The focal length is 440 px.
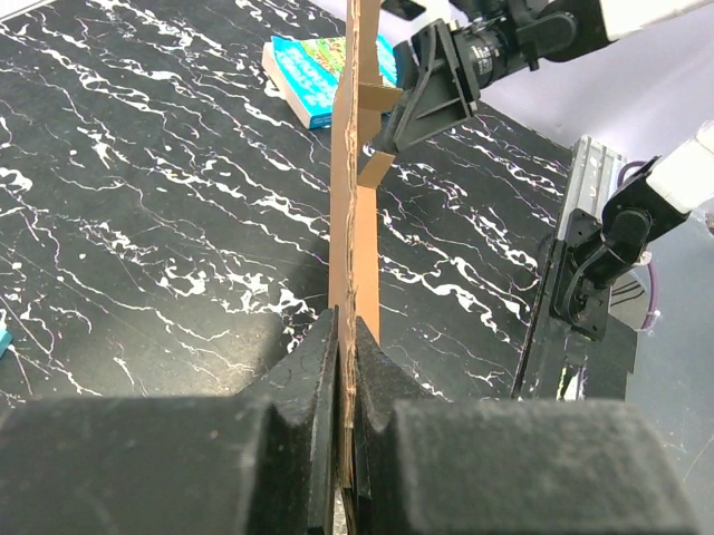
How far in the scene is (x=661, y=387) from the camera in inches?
19.68

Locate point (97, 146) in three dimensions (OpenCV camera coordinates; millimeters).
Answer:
(-261, -129, 449)

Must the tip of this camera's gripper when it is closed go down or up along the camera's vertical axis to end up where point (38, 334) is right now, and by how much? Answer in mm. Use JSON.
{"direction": "down", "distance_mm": 32}

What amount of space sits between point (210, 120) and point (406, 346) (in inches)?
13.50

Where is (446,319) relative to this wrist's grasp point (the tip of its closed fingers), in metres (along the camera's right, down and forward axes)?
(0.105, 0.033, 0.313)

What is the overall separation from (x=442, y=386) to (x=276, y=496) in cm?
39.8

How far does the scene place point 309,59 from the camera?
583 millimetres

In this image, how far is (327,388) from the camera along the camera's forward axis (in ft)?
0.285

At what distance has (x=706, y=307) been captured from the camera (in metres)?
0.599

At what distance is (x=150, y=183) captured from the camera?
1.460 feet

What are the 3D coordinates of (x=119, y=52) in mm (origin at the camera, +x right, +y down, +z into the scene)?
(-280, -266, 529)

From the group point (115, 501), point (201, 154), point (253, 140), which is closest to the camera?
point (115, 501)

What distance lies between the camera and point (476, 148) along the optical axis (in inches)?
24.93

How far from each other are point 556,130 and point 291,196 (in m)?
0.497

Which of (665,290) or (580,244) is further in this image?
(665,290)

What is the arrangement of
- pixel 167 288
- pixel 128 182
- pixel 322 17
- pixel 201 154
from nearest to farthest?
pixel 167 288 < pixel 128 182 < pixel 201 154 < pixel 322 17

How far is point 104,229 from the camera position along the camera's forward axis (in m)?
0.405

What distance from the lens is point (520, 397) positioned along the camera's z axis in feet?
1.452

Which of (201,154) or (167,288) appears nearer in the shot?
(167,288)

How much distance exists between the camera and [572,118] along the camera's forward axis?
0.718 metres

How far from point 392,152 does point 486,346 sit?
223 millimetres

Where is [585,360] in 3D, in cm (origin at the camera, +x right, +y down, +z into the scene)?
(26.6, 10.2, 48.8)

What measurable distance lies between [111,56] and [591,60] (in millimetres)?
664

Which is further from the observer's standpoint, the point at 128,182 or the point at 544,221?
the point at 544,221

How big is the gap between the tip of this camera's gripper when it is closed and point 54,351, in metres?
0.302

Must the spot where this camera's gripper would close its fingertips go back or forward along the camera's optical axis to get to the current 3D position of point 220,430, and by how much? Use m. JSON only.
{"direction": "back", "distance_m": 0.117}

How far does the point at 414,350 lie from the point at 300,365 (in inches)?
13.70
